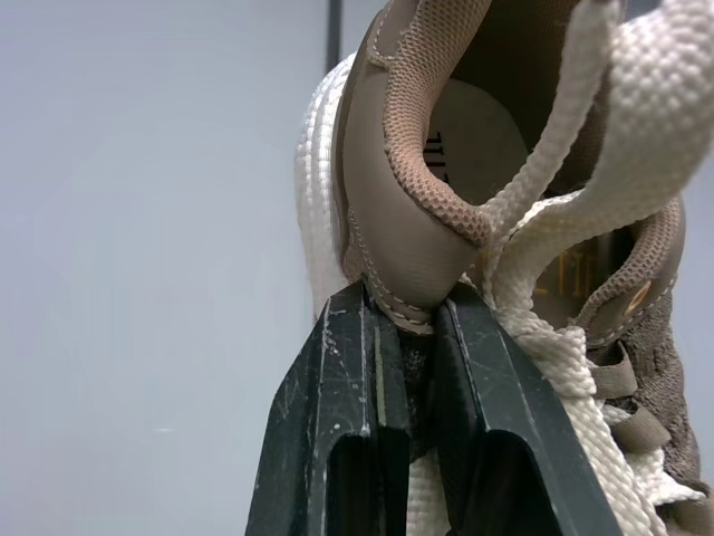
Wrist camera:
The spot at (376, 21) lies at a distance from the held shoe at (406, 211) of about 1.5 inches.
In this image, the depth of the held shoe at (406, 211) is roughly 2.9 inches.
The spot at (572, 127) lies at roughly 2.5 inches from the camera.
From the lens, the spot at (662, 255) is about 3.3 inches away.
The camera is separated from the spot at (444, 73) by 3.3 inches.
From the lens, the spot at (415, 296) is about 3.0 inches away.
The Euclidean distance from the spot at (415, 296) to the spot at (412, 127) measures 1.2 inches.
The camera sees the spot at (411, 126) at a depth of 3.0 inches.
